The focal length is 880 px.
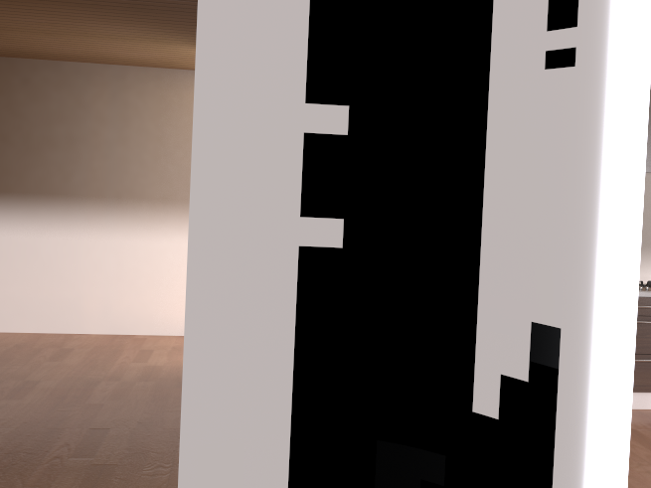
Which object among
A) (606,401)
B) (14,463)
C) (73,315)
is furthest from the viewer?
(73,315)

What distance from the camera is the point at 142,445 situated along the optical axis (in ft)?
17.5

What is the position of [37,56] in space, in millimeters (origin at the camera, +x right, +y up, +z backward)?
(-2742, 1798, -8632)

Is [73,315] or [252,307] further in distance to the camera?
[73,315]

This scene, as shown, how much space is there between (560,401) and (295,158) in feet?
3.91

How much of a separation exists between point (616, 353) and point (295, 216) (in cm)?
119

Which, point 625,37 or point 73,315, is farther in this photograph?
point 73,315

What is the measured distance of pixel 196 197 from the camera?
2767mm

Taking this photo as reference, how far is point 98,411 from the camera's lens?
6071 millimetres

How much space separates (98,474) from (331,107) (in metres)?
2.86

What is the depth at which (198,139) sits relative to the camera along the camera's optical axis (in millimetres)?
2755

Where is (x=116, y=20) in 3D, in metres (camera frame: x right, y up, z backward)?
(-1.49, 1.61, -6.44)

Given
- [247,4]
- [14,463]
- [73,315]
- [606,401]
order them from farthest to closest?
[73,315] → [14,463] → [606,401] → [247,4]

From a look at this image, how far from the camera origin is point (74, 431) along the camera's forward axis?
5583mm

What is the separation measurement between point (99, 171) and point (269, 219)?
6.57m

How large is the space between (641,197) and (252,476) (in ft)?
5.19

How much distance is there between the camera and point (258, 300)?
2.80 meters

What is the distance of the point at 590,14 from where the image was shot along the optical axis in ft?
9.32

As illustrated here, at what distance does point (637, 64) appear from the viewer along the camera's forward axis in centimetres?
290

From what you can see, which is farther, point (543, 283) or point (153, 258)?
point (153, 258)

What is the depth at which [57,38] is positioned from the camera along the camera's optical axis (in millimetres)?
7448

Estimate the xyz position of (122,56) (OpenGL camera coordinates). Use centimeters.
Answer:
(-186, 174, -828)

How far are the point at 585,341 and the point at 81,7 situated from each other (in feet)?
14.6
